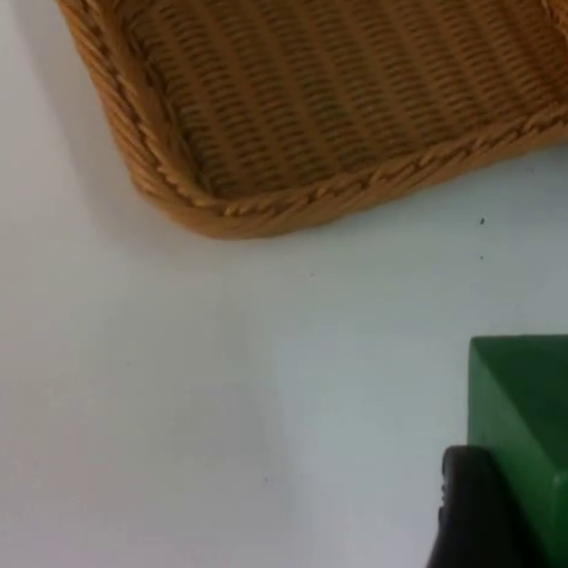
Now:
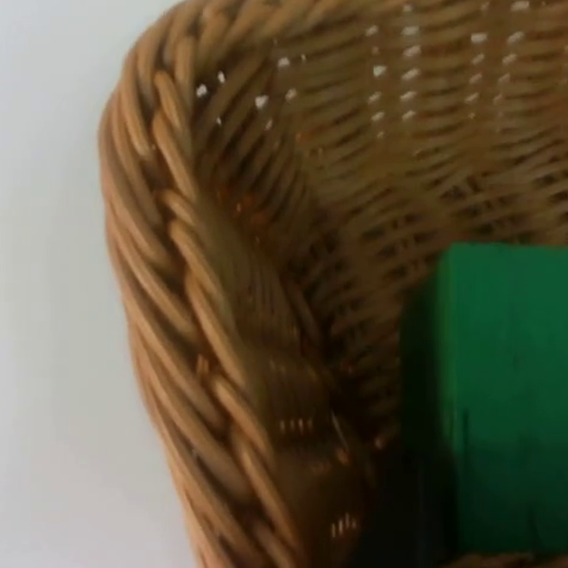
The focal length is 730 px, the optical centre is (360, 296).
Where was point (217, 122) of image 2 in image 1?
out of view
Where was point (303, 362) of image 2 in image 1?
[129, 46]
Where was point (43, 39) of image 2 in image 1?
out of view
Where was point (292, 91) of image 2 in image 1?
out of view
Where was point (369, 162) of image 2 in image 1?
out of view
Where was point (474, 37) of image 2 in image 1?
out of view
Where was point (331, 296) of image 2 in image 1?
[144, 33]
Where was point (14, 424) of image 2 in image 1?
out of view
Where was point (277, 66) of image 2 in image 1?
out of view
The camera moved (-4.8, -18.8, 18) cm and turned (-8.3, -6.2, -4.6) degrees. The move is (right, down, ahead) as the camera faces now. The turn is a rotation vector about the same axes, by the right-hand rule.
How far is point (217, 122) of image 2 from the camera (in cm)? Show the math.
Match in image 1: out of view, so can't triangulate
Estimated depth: about 13.1 cm
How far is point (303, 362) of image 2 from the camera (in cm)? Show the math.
Match in image 1: (129, 46)
Lens distortion: small
Corrected for the turn = (129, 46) rotated by (8.3, 6.2, 4.6) degrees = (227, -86)
Parallax in y = -86 - 362 = -448 px
Pixels from centre = -86 - 296 = -382 px
Depth = (focal length * move down - pixels from centre * move ahead) / parallax = (730 * (-18.8) - (-382) * 18) / (-448) = (-13724 - (-6876)) / (-448) = -6848 / (-448) = 15.3 cm
